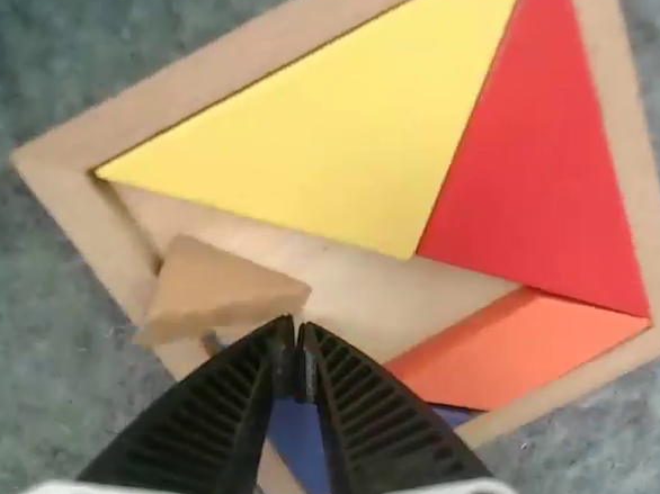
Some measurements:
**Question:** When you look at this photo, can you tell me which of the two, the yellow triangle at pixel (324,153) or the spot at pixel (395,491), is positioned farther away from the camera that took it?
**Answer:** the yellow triangle at pixel (324,153)

**Question:** What depth does the camera see the spot at pixel (216,475) at? A rough figure will do.
**Answer:** 81 mm

**Question:** how far away is the tan triangle at pixel (217,292) from the spot at pixel (157,30)
A rough figure will do.
**Answer:** 58 mm

**Question:** Give the depth of the tan triangle at pixel (217,292) relative to the camera. A rough figure will do.
**Answer:** 120 mm

**Question:** Can you tell me whether the spot at pixel (172,359) or the square wooden tray at pixel (235,69) is closer to the camera?
**Answer:** the square wooden tray at pixel (235,69)

**Question:** Estimate the real-world distance between the spot at pixel (142,39) and the yellow triangle at pixel (324,153). A rough figure will do.
**Answer:** 44 mm

**Question:** Is the spot at pixel (142,39) less than 50 mm out from the lens? Reply YES or NO.
**Answer:** NO

**Question:** How far from the camera would you say the spot at pixel (487,192) is? A rough figure will do.
**Answer:** 125 mm

